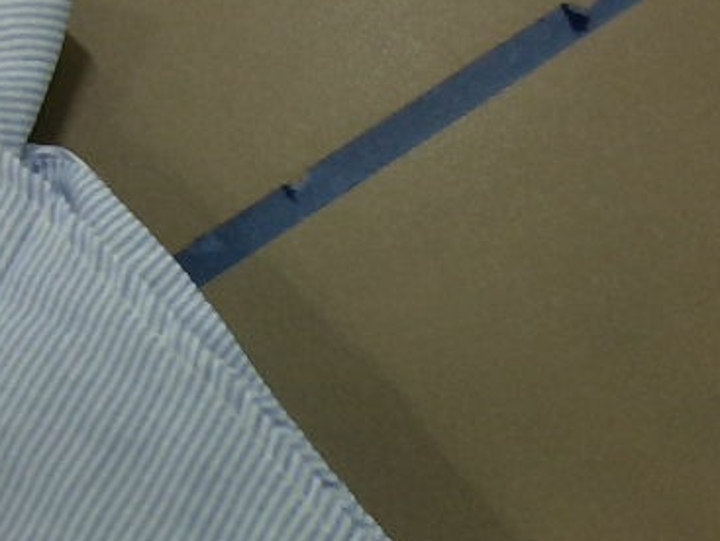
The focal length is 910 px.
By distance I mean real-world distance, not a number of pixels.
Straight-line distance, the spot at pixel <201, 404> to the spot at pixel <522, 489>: 6.0 centimetres.
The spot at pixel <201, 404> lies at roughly 16.6 centimetres from the camera.
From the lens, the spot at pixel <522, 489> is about 16.1 centimetres away.
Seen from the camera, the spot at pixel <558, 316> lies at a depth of 17.1 centimetres.
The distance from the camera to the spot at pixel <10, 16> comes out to 21.5 centimetres.
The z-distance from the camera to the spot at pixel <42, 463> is 16.7 centimetres.
